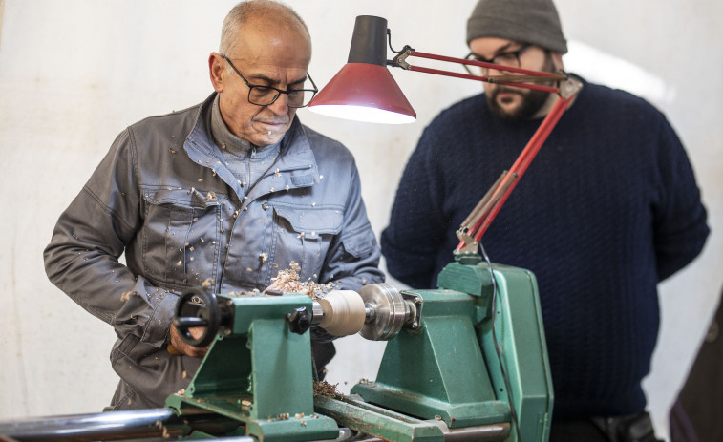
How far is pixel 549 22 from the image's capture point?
7.43 feet

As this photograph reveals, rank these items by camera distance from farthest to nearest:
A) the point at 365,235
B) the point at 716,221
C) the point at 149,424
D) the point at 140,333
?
the point at 716,221 > the point at 365,235 > the point at 140,333 > the point at 149,424

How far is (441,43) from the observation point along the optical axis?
246cm

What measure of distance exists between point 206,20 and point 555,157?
1.07 meters

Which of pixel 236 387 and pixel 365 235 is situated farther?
pixel 365 235

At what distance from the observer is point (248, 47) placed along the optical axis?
1.66 m

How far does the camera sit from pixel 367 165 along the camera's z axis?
7.31ft

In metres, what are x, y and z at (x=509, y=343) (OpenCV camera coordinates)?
(0.31, 0.25, 1.60)

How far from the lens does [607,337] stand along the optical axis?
224 cm

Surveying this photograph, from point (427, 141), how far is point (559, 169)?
1.30ft

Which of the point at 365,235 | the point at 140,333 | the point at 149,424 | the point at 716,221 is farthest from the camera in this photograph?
the point at 716,221

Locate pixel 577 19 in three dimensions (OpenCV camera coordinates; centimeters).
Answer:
(87, -81, 309)

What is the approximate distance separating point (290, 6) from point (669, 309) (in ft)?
7.78

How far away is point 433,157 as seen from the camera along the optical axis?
228 cm

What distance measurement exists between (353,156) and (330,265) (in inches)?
14.8

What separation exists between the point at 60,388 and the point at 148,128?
0.63 meters

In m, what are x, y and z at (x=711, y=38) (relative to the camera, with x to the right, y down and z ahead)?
(1.50, -0.78, 3.29)

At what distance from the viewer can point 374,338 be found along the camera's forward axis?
1.54 m

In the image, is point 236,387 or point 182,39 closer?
point 236,387

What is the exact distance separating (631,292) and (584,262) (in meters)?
0.19

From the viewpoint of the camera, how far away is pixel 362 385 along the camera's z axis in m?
1.66

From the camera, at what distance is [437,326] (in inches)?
62.3

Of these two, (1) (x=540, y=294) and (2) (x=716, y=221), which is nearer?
(1) (x=540, y=294)
